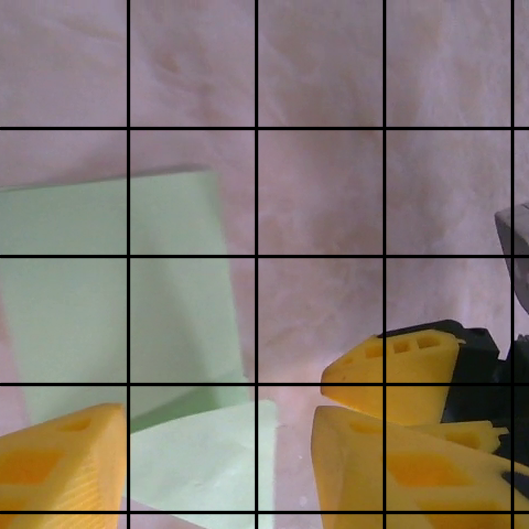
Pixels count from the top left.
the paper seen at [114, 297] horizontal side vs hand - left
